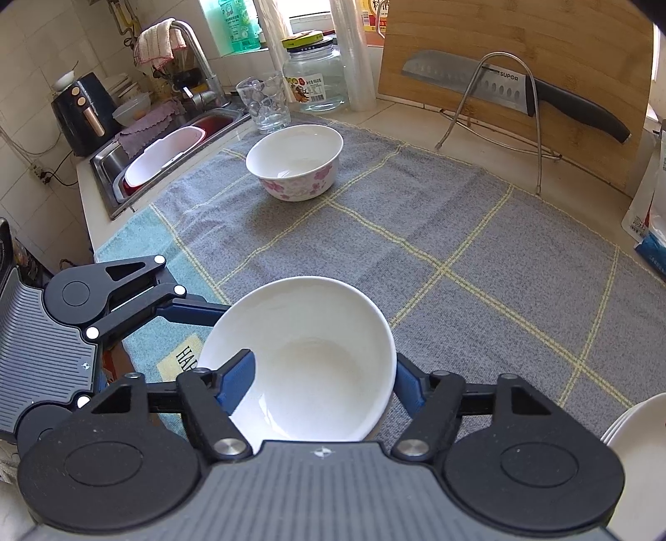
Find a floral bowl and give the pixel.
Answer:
(296, 167)

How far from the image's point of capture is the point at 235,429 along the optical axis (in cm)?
6.1

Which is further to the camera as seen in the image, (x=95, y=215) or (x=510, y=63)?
(x=95, y=215)

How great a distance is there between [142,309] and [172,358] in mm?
132

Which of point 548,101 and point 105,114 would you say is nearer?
point 548,101

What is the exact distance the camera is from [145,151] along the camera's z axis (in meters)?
0.631

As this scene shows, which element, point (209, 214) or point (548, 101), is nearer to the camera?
point (548, 101)

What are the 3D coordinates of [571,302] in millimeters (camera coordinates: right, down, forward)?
(219, 16, 208)

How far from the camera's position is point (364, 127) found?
17.07 inches

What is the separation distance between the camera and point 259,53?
610 mm

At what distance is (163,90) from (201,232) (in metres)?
1.047

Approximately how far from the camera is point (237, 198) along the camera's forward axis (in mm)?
375

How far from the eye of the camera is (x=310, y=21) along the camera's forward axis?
558 millimetres

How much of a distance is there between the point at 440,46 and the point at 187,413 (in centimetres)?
43.6

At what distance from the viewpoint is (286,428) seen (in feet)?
0.481

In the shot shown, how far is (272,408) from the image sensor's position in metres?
0.160

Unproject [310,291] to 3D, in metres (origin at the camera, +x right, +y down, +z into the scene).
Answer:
(-0.007, 0.003, 0.168)

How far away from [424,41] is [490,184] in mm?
209
